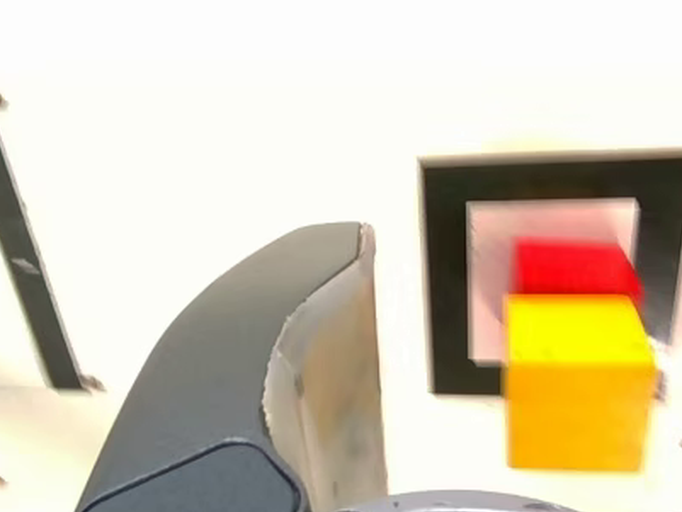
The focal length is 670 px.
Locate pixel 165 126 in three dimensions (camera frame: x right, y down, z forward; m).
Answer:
(-0.068, -0.050, 0.265)

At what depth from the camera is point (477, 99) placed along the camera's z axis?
23.7 centimetres

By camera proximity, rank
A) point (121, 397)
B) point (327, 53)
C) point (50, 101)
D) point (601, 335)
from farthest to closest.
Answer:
point (121, 397), point (50, 101), point (327, 53), point (601, 335)

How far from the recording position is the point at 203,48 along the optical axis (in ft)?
0.818

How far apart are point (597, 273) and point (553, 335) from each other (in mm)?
43

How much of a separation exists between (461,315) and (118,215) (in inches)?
5.91

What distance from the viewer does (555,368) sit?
188 millimetres

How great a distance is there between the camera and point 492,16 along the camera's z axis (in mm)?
225

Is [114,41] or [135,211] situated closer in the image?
[114,41]

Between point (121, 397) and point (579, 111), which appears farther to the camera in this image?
point (121, 397)

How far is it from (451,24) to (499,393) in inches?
6.00

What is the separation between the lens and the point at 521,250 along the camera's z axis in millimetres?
248

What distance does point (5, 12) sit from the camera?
259 millimetres

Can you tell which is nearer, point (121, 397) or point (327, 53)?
point (327, 53)

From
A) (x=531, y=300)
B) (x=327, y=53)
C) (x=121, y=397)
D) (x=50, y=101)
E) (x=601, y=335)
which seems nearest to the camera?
(x=601, y=335)

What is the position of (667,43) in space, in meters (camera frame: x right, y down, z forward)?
(0.108, -0.070, 0.217)

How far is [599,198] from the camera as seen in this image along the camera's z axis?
24.1cm

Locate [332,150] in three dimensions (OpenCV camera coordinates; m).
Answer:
(-0.003, -0.040, 0.255)

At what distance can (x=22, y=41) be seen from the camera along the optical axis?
26.2 cm

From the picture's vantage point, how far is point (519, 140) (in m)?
0.239

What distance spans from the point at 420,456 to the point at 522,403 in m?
0.123

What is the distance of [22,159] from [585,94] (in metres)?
0.224

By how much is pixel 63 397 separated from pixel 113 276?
0.265ft
